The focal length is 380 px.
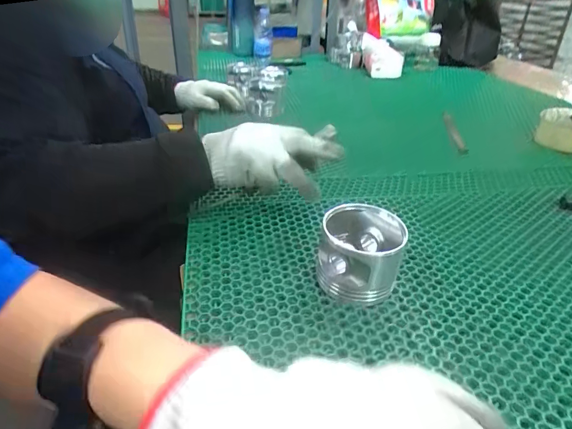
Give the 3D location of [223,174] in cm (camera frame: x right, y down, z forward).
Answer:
(-7.0, -4.5, 42.9)

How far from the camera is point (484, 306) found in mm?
369

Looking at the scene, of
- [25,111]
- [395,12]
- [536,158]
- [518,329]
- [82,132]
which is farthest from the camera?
[395,12]

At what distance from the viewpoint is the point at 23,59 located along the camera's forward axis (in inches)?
18.07

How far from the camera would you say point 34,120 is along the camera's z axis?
413mm

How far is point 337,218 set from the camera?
397mm

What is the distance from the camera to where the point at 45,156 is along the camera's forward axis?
443 mm

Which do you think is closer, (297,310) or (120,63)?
(297,310)

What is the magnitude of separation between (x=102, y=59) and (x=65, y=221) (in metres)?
0.262

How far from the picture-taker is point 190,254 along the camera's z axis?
1.398ft

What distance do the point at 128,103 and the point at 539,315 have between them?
0.643 m

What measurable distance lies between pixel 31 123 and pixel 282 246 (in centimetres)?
30.5

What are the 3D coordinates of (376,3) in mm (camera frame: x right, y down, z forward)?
(338, -788, 1434)

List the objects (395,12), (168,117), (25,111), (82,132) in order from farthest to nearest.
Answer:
1. (395,12)
2. (168,117)
3. (82,132)
4. (25,111)

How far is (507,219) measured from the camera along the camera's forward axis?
498 mm

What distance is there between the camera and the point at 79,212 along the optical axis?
0.500m

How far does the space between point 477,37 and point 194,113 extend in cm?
95.2

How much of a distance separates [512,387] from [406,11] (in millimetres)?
1362

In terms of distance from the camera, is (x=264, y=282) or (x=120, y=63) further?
(x=120, y=63)

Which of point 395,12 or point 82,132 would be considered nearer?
point 82,132

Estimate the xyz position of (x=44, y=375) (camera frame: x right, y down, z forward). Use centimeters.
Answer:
(-13.1, 8.7, 20.7)

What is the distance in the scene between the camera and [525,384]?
0.301m

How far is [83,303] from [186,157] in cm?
23.9
